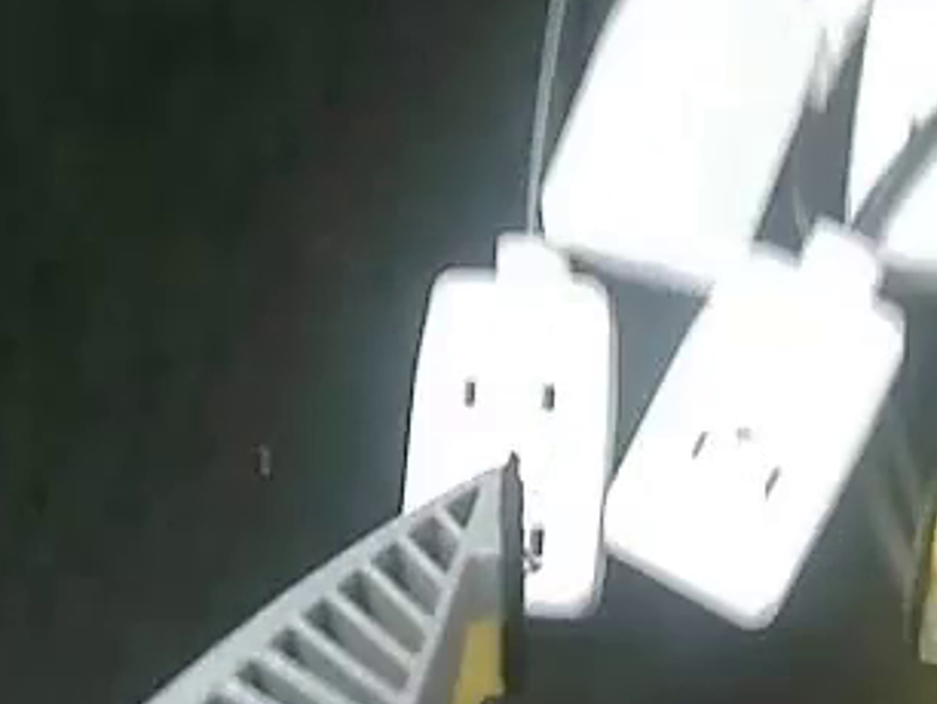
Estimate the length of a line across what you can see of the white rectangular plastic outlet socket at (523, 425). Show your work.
Physical size ≈ 3.3 cm
Endpoints: (413, 416), (614, 433)
Size in the image = √((614 − 413)² + (433 − 416)²) = 202 px
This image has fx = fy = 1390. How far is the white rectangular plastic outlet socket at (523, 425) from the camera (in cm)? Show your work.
Depth = focal length × physical size ÷ size in the image = 1390 × 3.3 ÷ 202 = 22.7 cm
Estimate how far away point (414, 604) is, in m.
0.109
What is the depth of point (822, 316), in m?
0.224
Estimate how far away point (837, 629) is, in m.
0.220
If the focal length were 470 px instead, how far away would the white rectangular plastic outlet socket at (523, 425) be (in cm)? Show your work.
Depth = focal length × physical size ÷ size in the image = 470 × 3.3 ÷ 202 = 7.7 cm
